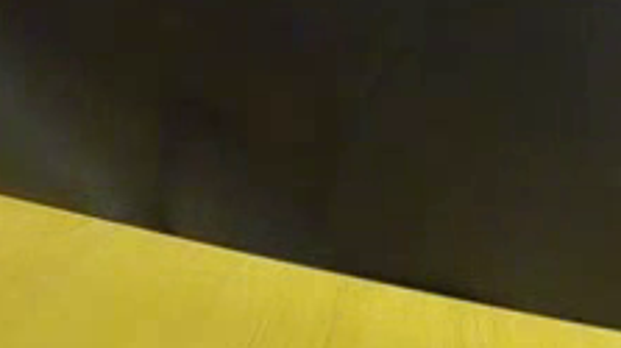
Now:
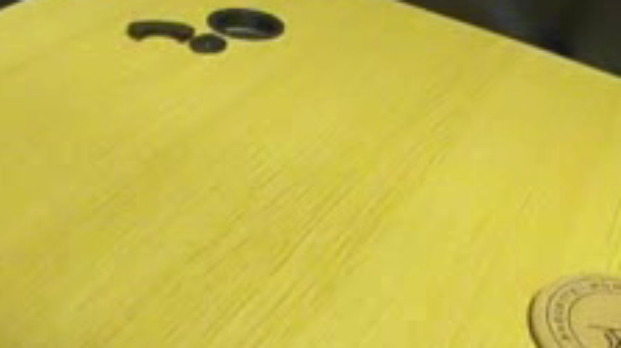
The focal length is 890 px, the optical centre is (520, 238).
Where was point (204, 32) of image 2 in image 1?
out of view
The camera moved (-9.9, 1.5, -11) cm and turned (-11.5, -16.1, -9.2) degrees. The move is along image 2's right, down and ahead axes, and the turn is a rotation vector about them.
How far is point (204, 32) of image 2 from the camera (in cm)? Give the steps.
Match in image 1: out of view, so can't triangulate
Depth by eye ≈ 54.5 cm
